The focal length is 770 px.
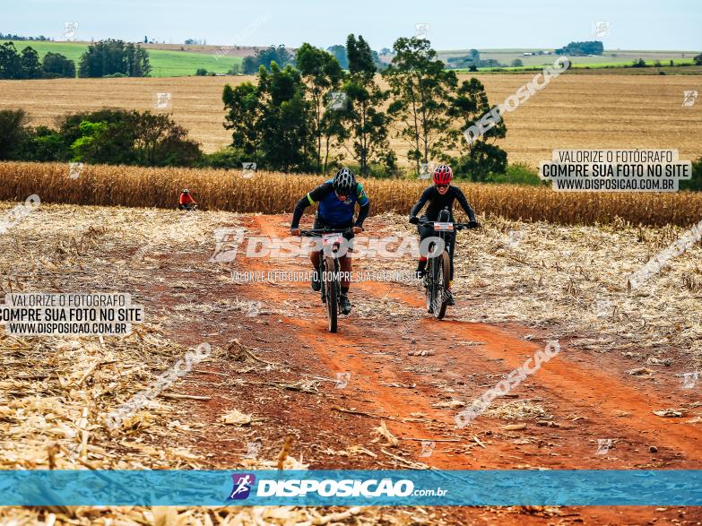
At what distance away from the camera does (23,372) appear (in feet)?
24.9

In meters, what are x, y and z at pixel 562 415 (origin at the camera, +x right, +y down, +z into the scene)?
(2.16, 1.56, 7.92)

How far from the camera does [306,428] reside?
697 cm

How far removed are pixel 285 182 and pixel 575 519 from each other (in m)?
27.1

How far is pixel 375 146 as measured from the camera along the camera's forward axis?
52.2 meters

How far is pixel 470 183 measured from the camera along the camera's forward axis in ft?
120

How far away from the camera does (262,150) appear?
5121 centimetres

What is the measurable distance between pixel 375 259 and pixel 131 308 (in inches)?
347

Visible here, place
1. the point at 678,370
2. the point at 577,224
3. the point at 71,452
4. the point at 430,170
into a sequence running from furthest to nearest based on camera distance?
the point at 430,170 > the point at 577,224 > the point at 678,370 > the point at 71,452

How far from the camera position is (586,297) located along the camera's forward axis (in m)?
13.6

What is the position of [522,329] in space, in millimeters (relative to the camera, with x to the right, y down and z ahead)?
(2621, 1016, 11862)

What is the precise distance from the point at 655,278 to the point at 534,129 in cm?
6256

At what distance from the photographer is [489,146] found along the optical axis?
49.1 metres

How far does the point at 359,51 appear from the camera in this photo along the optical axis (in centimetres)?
5430

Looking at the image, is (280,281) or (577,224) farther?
(577,224)

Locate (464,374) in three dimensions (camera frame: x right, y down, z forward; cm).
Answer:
(137, 134, 932)

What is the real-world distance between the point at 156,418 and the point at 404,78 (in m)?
47.6

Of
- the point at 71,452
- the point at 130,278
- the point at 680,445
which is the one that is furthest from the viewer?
the point at 130,278

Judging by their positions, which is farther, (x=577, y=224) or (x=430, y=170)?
(x=430, y=170)

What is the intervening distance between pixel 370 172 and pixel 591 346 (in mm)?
43431

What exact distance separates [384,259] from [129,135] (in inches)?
1335

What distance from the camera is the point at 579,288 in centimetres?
1423

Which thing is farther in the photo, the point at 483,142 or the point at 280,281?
the point at 483,142
